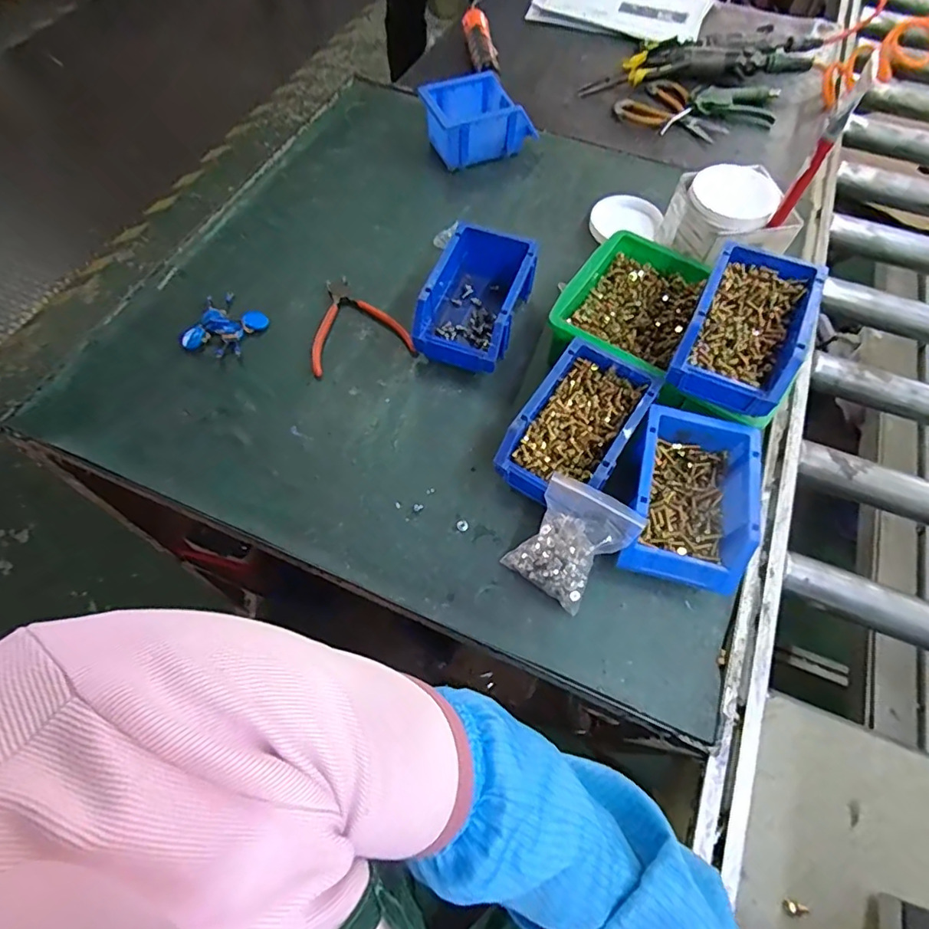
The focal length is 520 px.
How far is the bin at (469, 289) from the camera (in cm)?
61.7
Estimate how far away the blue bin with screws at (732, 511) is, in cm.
50.4
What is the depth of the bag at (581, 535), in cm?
48.0
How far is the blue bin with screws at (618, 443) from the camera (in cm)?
53.7
